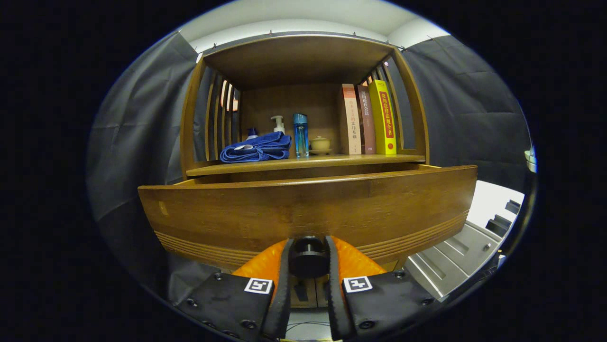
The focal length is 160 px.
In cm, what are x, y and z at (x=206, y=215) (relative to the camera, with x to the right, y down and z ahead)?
(-11.2, 4.9, 14.0)

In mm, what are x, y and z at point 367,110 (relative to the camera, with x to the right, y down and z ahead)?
(198, -251, 444)

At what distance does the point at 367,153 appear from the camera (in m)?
0.473

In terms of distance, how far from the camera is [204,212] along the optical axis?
5.50 inches

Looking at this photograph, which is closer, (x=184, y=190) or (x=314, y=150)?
(x=184, y=190)

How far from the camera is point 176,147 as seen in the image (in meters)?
0.704

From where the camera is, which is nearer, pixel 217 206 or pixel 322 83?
pixel 217 206

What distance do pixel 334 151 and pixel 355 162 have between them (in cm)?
37.5

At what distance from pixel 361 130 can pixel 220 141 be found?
1.538 ft

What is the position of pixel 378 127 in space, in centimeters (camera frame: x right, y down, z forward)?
(22.2, -18.1, 42.9)

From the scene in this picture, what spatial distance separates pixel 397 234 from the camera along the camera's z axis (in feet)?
0.484

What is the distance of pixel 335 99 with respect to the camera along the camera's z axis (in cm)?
60.5

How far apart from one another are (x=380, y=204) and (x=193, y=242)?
0.232 meters

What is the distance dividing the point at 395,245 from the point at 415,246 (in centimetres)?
3.8

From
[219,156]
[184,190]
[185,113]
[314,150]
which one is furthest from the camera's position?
[314,150]

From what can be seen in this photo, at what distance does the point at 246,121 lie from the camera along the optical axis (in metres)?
0.609

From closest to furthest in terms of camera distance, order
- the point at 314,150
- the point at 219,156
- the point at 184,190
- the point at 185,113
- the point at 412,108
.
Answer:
the point at 184,190
the point at 185,113
the point at 412,108
the point at 219,156
the point at 314,150

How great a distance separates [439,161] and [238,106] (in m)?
1.464

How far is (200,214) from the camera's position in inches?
5.52

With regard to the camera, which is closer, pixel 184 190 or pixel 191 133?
pixel 184 190

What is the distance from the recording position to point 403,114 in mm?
854

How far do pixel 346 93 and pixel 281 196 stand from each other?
0.473m

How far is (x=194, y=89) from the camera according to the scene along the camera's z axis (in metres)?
0.254
